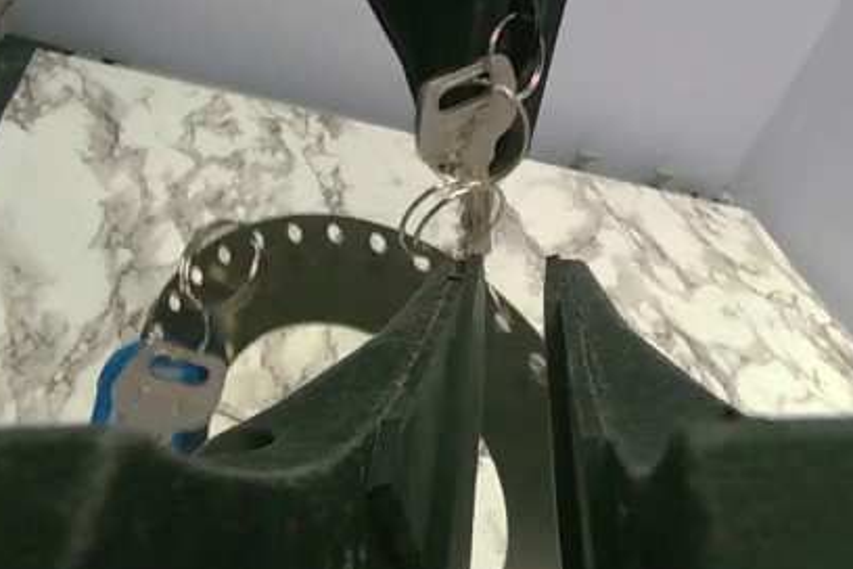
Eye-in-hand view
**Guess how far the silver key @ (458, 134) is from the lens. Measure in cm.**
approximately 17.7 cm

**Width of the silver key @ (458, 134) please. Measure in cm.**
approximately 2.1 cm

